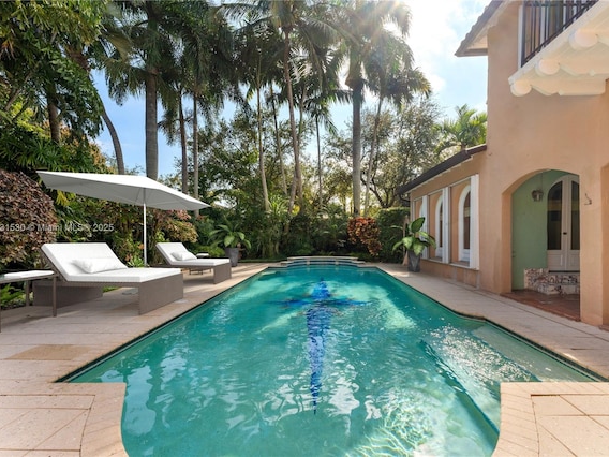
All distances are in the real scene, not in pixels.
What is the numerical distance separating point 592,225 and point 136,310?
824 centimetres

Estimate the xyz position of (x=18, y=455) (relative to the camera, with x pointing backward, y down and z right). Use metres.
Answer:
(-2.17, 1.50, -1.89)

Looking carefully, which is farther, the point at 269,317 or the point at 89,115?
the point at 89,115

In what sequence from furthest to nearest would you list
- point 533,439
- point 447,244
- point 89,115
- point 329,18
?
point 329,18 → point 447,244 → point 89,115 → point 533,439

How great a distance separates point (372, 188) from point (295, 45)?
38.4ft

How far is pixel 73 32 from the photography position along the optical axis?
276 inches

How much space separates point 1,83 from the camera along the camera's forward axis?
296 inches

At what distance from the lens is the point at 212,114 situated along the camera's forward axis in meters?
19.2

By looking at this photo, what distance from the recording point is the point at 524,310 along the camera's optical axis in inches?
229

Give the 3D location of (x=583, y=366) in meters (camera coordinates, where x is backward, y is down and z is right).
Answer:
(-3.32, 1.53, 3.11)

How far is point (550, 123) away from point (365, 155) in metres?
18.1

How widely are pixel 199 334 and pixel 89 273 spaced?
2.77 m

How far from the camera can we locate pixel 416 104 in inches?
843

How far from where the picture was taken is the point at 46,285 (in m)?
6.56

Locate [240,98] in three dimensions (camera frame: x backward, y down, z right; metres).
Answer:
(-18.71, -7.73, -3.75)

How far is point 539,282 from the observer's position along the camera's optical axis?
24.7ft

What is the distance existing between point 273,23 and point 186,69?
15.4 feet

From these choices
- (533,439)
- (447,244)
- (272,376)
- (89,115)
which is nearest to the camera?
(533,439)

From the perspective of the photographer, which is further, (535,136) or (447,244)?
(447,244)

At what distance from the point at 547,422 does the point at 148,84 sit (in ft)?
56.1

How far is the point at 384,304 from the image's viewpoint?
7433mm

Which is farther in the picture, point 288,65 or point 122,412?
point 288,65

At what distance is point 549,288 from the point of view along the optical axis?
707 cm
